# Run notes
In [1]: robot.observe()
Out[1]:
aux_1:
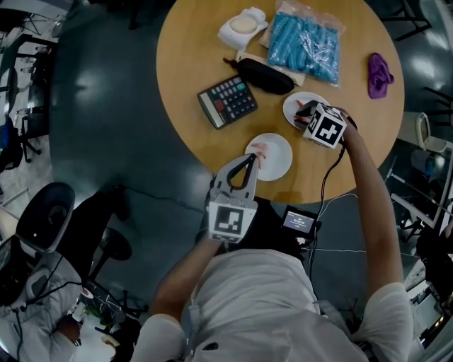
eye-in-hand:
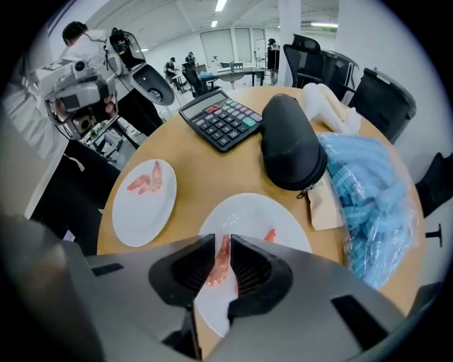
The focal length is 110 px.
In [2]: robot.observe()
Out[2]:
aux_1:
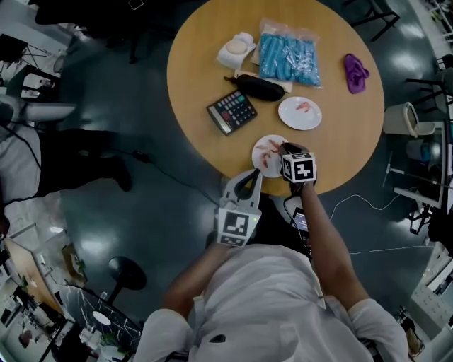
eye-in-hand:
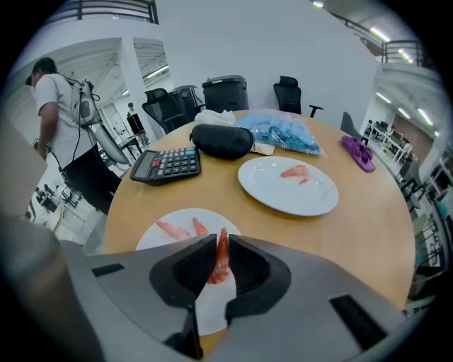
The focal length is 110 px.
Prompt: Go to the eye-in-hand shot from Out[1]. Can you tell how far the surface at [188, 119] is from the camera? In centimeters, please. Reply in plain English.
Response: In camera coordinates, the surface at [188, 119] has a depth of 18.8 centimeters.

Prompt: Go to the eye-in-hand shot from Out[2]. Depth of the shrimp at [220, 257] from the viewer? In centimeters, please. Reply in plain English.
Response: The camera sees the shrimp at [220, 257] at a depth of 10.2 centimeters.

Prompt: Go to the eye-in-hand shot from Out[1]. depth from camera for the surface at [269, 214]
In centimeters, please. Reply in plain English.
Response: Looking through the camera, the surface at [269, 214] is about 10.6 centimeters away.

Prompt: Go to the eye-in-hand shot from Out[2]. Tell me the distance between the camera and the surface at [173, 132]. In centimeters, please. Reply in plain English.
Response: The depth at the surface at [173, 132] is 44.9 centimeters.

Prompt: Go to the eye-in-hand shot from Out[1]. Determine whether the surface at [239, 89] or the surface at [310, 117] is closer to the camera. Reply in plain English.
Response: When the surface at [239, 89] and the surface at [310, 117] are compared by distance to the camera, the closer is the surface at [310, 117].

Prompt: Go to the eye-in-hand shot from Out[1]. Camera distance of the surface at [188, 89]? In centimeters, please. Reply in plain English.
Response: The camera is separated from the surface at [188, 89] by 278.6 centimeters.

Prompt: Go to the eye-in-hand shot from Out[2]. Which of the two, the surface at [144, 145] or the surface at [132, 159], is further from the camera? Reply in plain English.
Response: Seen from the camera, of the surface at [144, 145] and the surface at [132, 159] the further one is the surface at [144, 145].

